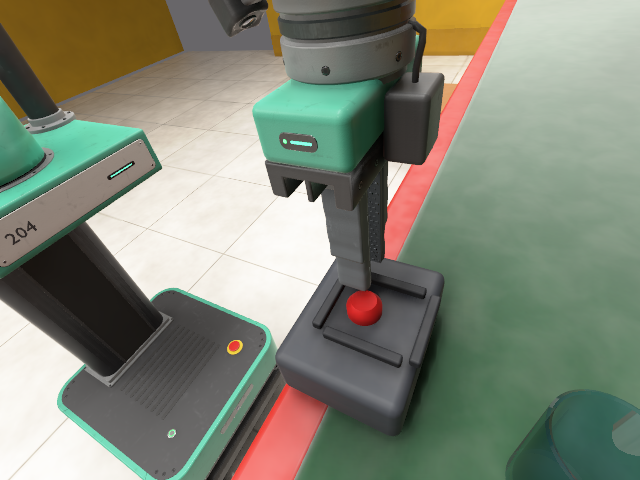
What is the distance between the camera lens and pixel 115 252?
5.919 ft

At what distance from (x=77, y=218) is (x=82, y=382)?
28.93 inches

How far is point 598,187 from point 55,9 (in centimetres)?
577.3

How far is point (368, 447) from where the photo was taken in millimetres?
234

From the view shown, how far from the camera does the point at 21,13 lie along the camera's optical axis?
3.73 metres

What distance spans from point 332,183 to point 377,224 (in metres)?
0.10

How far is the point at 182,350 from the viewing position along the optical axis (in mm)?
1001

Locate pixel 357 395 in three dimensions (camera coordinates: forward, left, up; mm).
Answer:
(215, -25, -103)

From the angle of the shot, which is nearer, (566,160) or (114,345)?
(566,160)

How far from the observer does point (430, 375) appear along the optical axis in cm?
26.5

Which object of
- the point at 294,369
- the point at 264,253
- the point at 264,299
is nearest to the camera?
the point at 294,369

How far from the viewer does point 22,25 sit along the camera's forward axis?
12.340 ft

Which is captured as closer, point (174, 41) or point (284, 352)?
point (284, 352)

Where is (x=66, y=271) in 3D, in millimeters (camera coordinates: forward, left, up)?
(772, 602, -75)

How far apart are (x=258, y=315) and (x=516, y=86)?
3.783 feet

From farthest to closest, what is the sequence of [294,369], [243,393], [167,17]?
[167,17]
[243,393]
[294,369]

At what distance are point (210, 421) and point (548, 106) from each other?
3.338 feet

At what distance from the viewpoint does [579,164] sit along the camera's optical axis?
44.3 cm

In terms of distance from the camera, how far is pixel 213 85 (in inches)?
152.71

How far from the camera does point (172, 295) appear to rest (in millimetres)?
1172

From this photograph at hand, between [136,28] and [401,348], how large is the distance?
247.89 inches

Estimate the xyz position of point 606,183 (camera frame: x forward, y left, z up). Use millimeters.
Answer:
(407, -359, 71)
